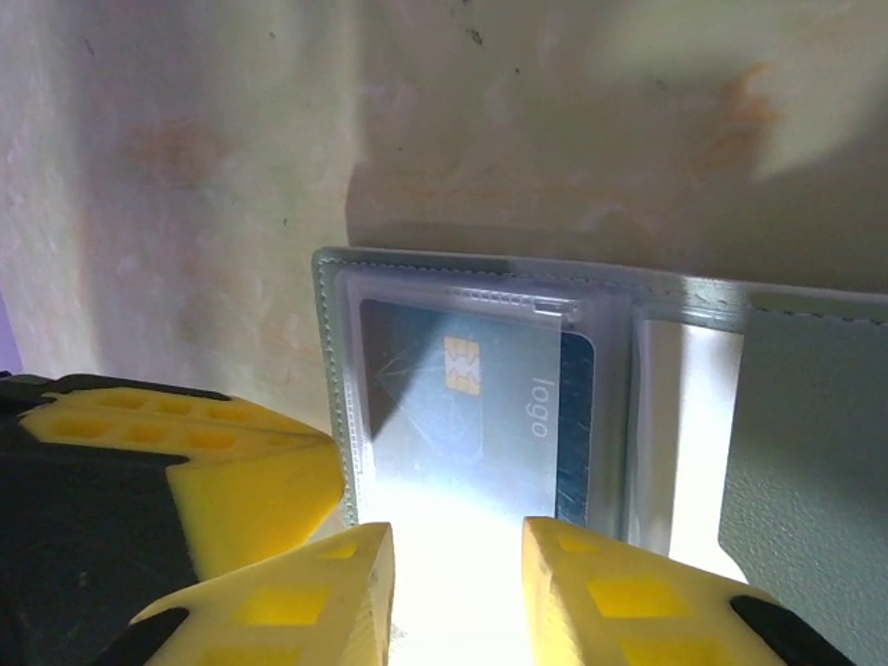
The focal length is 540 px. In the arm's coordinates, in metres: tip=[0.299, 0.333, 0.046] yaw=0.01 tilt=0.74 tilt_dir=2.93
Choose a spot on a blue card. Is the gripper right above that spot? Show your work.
Blue card: pixel (472, 403)
Where the gripper would land: (527, 492)
Error right in the image ≈ -0.013 m
Error up in the image ≈ 0.016 m
Image right, in the arm's axes = (cos(yaw), sin(yaw)) = (cos(0.01), sin(0.01)) = (1.000, 0.010)
Image up, in the arm's axes = (-sin(yaw), cos(yaw)) = (-0.010, 1.000)
Move = error right × image right + error up × image up = -0.013 × (1.000, 0.010) + 0.016 × (-0.010, 1.000) = (-0.013, 0.016) m
Target = tip + move = (0.299, 0.333) + (-0.013, 0.016) = (0.286, 0.349) m
Distance to move = √((-0.013)² + 0.016²) = 0.021 m
Lined up (within 0.02 m)? 0.021 ≥ 0.02, so no
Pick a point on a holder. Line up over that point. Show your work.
Holder: pixel (812, 418)
Where the gripper would land: (527, 492)
Error right in the image ≈ 0.044 m
Error up in the image ≈ 0.028 m
Image right, in the arm's axes = (cos(yaw), sin(yaw)) = (cos(0.01), sin(0.01)) = (1.000, 0.010)
Image up, in the arm's axes = (-sin(yaw), cos(yaw)) = (-0.010, 1.000)
Move = error right × image right + error up × image up = 0.044 × (1.000, 0.010) + 0.028 × (-0.010, 1.000) = (0.044, 0.028) m
Target = tip + move = (0.299, 0.333) + (0.044, 0.028) = (0.343, 0.361) m
Distance to move = √(0.044² + 0.028²) = 0.052 m
Lined up to begin with (within 0.02 m)? 0.052 ≥ 0.02, so no
